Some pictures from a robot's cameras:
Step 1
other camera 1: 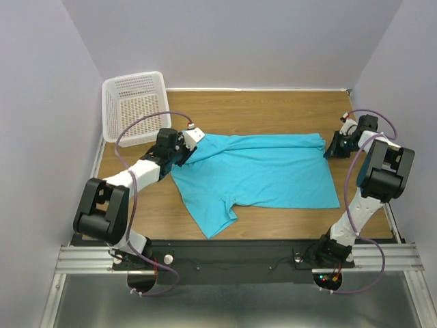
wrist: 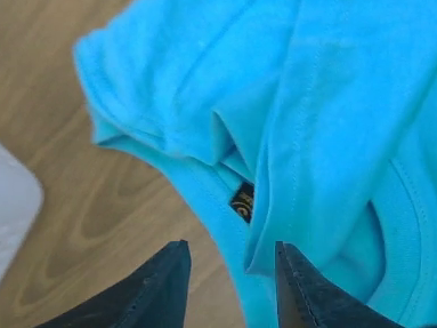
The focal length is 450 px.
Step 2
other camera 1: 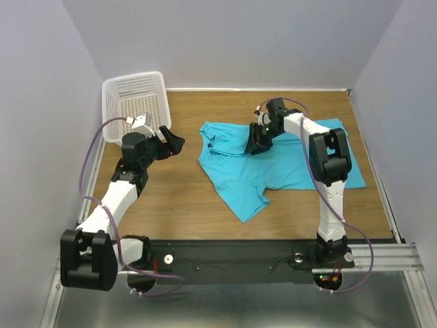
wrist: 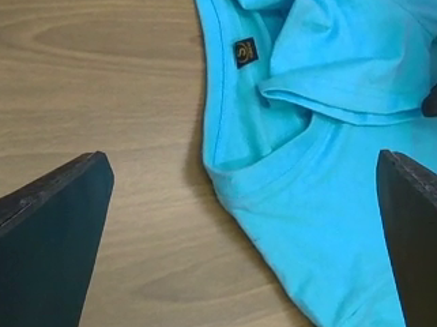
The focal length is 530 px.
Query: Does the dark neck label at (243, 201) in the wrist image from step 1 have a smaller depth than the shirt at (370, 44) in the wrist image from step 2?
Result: yes
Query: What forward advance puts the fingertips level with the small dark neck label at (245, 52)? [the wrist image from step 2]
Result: about 17 cm
